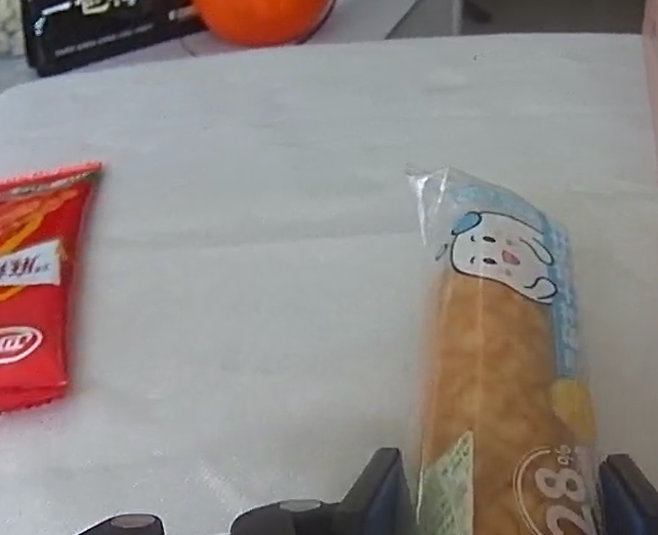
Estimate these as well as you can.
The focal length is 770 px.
| less depth (the surface at (622,1) vs the surface at (615,421)) | surface at (615,421) |
| 3D distance between the surface at (449,275) and the surface at (122,363) (centimetres) | 9.8 |
| the surface at (51,97) camera range (centimetres) | 38.6 |
| sensor-to-surface at (619,303) distance (centimetres) | 21.5 |
| the surface at (51,97) / the surface at (615,421) distance (centimetres) | 33.0 |
| the surface at (449,275) camera distance (centimetres) | 17.1 |
| the surface at (122,363) distance to camera (centimetres) | 21.1 |
| straight-line distance the surface at (619,303) to the surface at (622,1) (centimetres) | 242.1 |
